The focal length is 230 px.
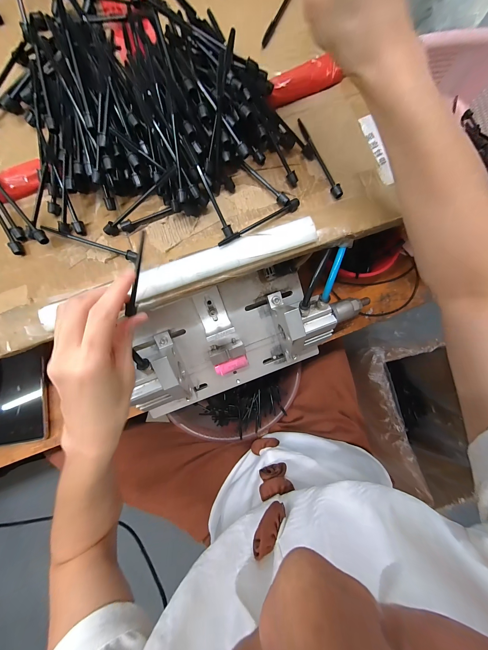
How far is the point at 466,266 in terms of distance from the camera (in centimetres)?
20.0

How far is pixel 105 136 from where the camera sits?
20.5 cm

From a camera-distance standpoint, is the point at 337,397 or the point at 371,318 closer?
the point at 371,318

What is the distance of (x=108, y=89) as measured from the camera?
0.663ft

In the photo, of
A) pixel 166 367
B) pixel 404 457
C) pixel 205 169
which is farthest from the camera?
pixel 404 457

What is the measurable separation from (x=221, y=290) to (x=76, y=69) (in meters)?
0.244

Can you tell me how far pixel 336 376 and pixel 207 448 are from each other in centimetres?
32.5

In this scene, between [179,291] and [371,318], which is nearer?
[179,291]

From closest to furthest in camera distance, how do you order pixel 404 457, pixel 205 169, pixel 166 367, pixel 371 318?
pixel 205 169, pixel 166 367, pixel 371 318, pixel 404 457

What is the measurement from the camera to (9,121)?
0.778ft

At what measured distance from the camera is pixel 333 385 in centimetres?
50.9

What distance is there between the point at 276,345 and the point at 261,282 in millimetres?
99

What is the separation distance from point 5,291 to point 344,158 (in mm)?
400

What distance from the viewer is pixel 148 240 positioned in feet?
0.816

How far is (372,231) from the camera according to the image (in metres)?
0.262

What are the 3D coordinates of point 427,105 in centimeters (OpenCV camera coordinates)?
(13.2, -15.8, 16.4)

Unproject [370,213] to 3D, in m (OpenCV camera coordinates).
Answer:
(0.141, -0.124, 0.254)

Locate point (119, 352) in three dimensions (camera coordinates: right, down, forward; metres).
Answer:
(-0.106, 0.024, 0.195)

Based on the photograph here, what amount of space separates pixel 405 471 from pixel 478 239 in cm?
69.3

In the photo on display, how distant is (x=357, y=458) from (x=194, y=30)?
596 mm

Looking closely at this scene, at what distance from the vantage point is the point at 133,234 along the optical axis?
0.249 metres

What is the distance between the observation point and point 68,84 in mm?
201
